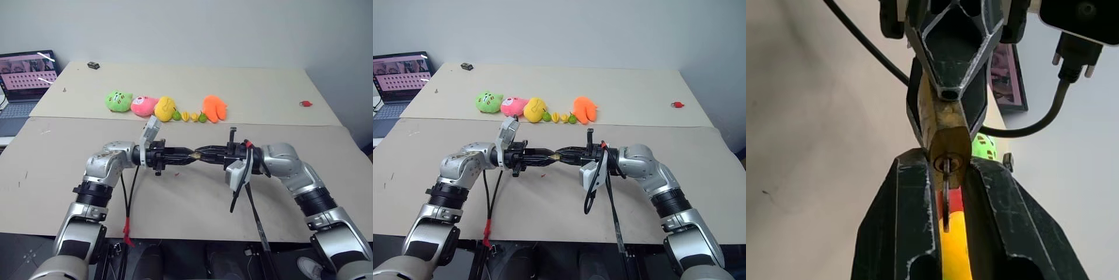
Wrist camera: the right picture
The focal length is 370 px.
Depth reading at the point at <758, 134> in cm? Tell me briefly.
The point at <758, 134> appears at a camera distance of 18.9 centimeters.

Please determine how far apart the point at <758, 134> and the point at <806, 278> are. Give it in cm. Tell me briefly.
distance from the point at <758, 134> to the point at <806, 278> is roughly 8.4 centimeters

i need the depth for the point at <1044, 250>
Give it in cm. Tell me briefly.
The point at <1044, 250> lies at roughly 6.4 centimeters from the camera.

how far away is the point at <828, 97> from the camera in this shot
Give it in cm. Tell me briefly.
The camera sees the point at <828, 97> at a depth of 25.0 centimeters.

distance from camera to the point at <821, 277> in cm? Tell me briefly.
Looking through the camera, the point at <821, 277> is about 21.3 centimeters away.

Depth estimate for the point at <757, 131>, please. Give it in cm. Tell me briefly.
Along the camera's viewing axis, the point at <757, 131> is 18.8 centimeters out.

